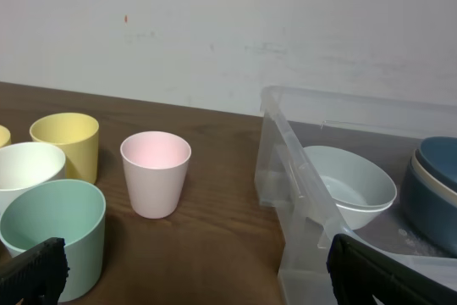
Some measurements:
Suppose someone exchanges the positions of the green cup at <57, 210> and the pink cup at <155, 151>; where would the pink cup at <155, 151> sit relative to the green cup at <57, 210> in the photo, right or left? left
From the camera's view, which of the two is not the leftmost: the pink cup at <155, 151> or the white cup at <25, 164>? the pink cup
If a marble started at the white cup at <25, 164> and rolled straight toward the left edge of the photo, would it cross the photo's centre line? no
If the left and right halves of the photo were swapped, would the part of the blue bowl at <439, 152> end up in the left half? yes
